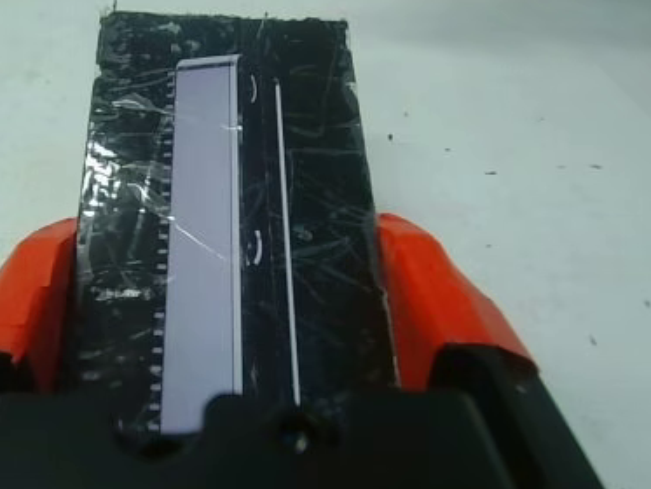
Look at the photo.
distance camera the lid near (226, 172) 11.4 cm
Q: distance between the point at (302, 220) and the lid near (226, 172)? 2.0 cm
how much behind the point at (575, 390) is the point at (603, 49) 10.5 cm
Check whether the point at (510, 185) lies at a greater depth than the point at (341, 133). Yes
depth of the point at (618, 121) 20.3 cm
how much further is the point at (616, 89) than the point at (302, 220) from the cam 10.6 cm
